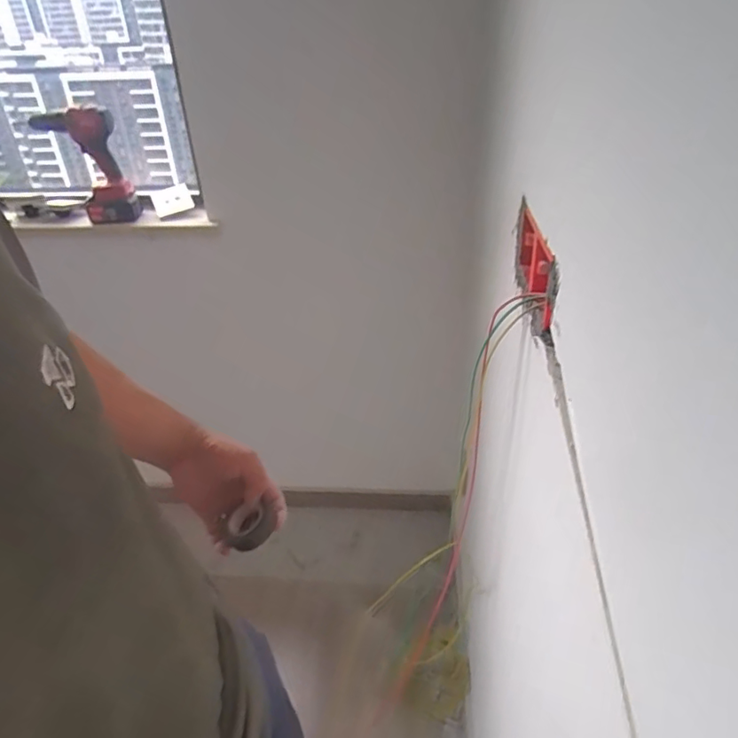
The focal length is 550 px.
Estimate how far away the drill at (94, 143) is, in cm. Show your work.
Edge pixels: (63, 110), (135, 221)
True span ~ 30.2 cm
Apparent span = sqrt((135 - 63)**2 + (221 - 110)**2) = 132 px
Depth = focal length * true span / apparent span = 550 * 30.2 / 132 = 125.8 cm
